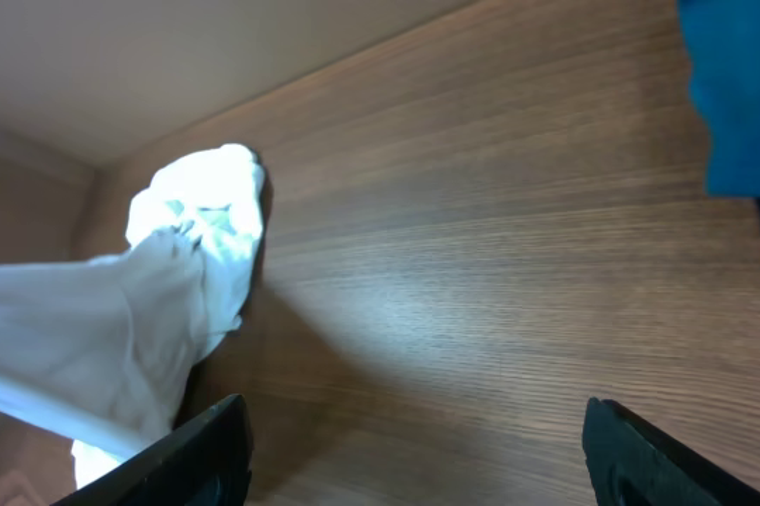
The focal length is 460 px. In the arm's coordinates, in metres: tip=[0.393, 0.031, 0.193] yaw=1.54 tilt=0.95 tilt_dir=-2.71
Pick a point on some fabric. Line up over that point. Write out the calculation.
Fabric: at (102, 325)
Going straight down, the gripper lands at: (619, 433)
Offset right in the picture ≈ -0.343 m
Offset up in the picture ≈ 0.074 m
Picture right, in the arm's axes = (cos(yaw), sin(yaw)) = (cos(1.54), sin(1.54)) = (0.031, 1.000)
Picture up, in the arm's axes = (-sin(yaw), cos(yaw)) = (-1.000, 0.031)
Move = offset right × picture right + offset up × picture up = -0.343 × (0.031, 1.000) + 0.074 × (-1.000, 0.031) = (-0.085, -0.341) m
Goal = tip + move = (0.393, 0.031) + (-0.085, -0.341) = (0.308, -0.310) m
Distance to move = √((-0.085)² + (-0.341)²) = 0.351 m
Lined up to begin with (within 0.02 m)? 0.351 ≥ 0.02, so no
